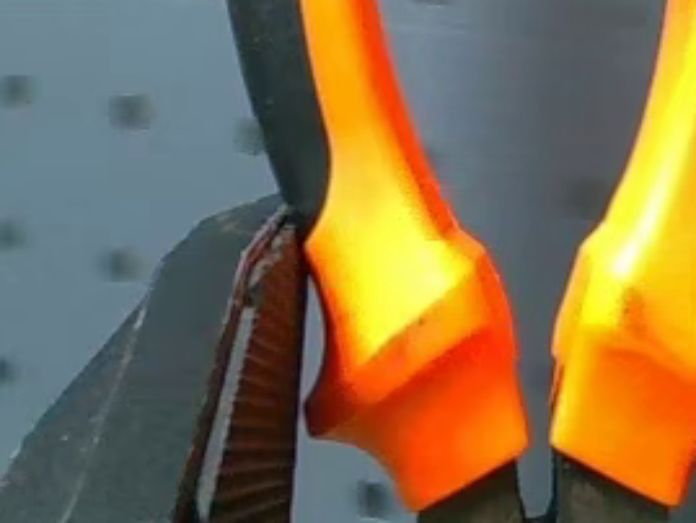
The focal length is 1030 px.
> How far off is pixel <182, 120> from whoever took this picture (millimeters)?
162 mm.
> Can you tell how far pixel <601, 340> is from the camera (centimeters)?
8.2 cm.
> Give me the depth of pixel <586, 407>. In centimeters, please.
8.5 cm.
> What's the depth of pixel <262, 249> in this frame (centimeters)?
8.2 cm.
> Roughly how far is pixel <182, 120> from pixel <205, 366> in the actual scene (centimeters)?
9.8 cm.
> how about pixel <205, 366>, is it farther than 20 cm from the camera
No.
